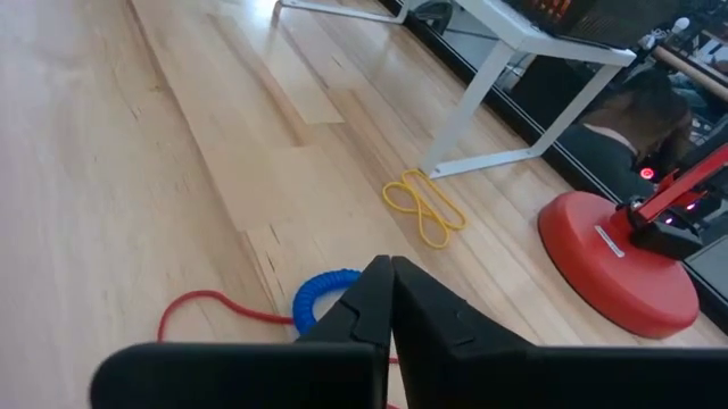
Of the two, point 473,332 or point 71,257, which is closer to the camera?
point 473,332

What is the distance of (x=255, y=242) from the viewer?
0.218 metres

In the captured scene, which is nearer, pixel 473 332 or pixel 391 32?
pixel 473 332

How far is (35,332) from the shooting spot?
150 millimetres

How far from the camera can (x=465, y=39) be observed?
583mm

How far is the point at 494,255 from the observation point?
29.5 centimetres

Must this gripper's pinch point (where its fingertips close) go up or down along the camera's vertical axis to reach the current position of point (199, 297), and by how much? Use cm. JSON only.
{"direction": "down", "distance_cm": 2.7}

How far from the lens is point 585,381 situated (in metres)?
0.034

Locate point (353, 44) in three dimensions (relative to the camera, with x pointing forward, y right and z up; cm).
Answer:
(46.0, -1.0, 20.3)

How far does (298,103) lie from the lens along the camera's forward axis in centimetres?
32.9

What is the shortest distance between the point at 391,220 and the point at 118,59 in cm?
24.0

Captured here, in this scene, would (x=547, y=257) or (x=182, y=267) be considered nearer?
(x=182, y=267)

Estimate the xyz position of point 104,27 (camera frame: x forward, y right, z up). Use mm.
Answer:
(294, -208, 145)

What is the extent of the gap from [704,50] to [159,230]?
3.048 meters

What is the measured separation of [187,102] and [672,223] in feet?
1.383

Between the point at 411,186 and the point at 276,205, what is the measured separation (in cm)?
12.1

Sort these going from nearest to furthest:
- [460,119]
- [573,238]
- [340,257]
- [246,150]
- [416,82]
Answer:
[340,257]
[246,150]
[460,119]
[573,238]
[416,82]

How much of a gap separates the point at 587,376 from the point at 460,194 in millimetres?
308

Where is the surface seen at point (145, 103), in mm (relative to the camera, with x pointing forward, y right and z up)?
(257, -152, 72)

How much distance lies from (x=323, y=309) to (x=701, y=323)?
1.230 feet

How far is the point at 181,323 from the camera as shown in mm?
173

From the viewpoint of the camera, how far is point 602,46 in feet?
0.961

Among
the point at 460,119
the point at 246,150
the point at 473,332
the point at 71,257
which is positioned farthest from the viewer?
the point at 460,119

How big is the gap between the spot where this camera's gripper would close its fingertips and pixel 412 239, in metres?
0.164

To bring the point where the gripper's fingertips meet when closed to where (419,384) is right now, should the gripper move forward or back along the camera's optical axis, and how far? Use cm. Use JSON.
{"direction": "back", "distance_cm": 3.5}

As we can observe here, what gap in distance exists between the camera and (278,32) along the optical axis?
40.6 cm

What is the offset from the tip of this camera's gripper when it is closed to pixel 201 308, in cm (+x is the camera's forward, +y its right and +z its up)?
(7.2, -8.9, -3.2)
